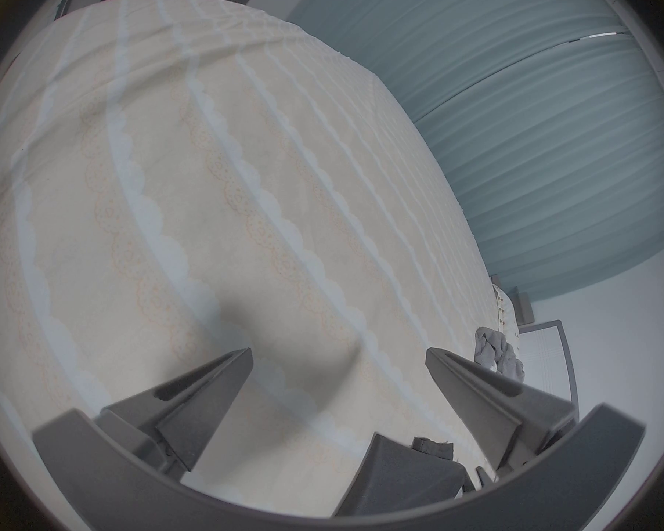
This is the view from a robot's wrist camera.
Compute the depth of the spot at <397, 129> in camera coordinates. Use cm.
Answer:
49.7 centimeters.
Depth estimate for the spot at <371, 238>, please. Use cm.
Answer:
20.8 centimeters.
Can you tell how much farther the camera is from the spot at <379, 310> than from the spot at <236, 297> (cm)?
Answer:
7.9 centimeters.
Which is farther from the spot the photo was taken from, the spot at <215, 129> or the spot at <243, 369>?
Answer:
The spot at <215, 129>.
Need depth of the spot at <168, 333> from the camera. Use cm.
Answer:
7.5 centimeters.
